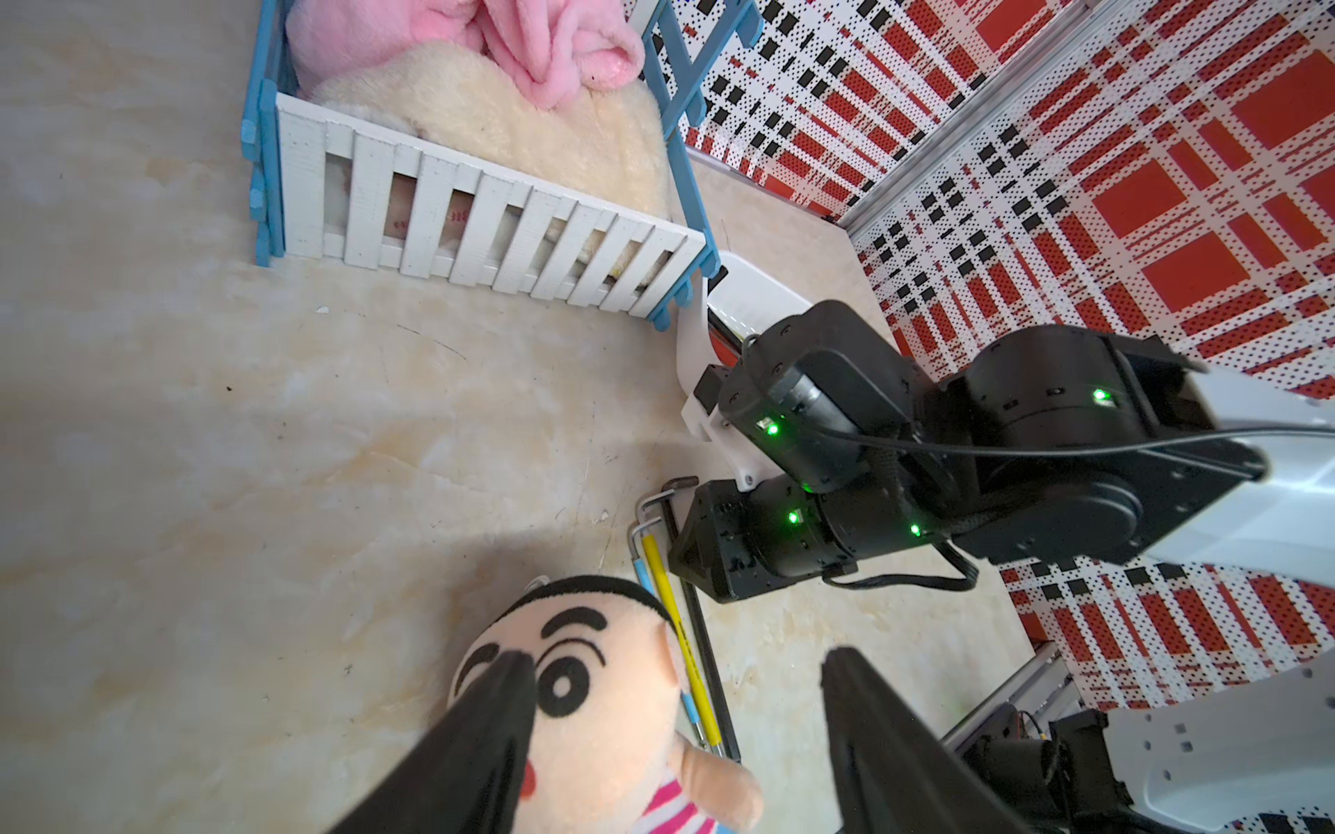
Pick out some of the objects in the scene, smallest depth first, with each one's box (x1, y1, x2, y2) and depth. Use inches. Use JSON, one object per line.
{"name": "cartoon boy plush doll", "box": [450, 575, 763, 834], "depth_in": 7.5}
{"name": "cream fluffy cushion", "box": [311, 42, 672, 245], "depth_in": 15.3}
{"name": "white plastic bin", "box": [677, 252, 812, 491], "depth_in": 20.8}

